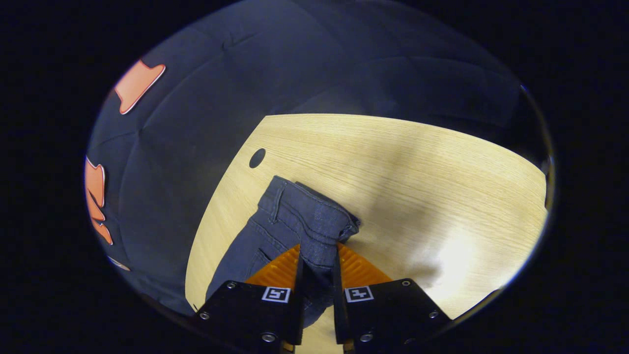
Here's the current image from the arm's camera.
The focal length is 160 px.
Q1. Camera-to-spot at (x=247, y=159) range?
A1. 0.40 m.

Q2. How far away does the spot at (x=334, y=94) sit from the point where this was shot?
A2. 0.52 m.

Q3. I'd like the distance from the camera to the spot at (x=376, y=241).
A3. 0.15 m.

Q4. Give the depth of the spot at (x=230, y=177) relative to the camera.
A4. 0.40 m.

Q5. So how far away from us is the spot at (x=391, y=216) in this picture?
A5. 0.15 m.

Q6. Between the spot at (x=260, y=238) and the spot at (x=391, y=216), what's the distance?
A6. 0.18 m.

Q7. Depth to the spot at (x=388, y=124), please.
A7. 0.21 m.

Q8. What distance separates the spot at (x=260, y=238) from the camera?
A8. 0.21 m.

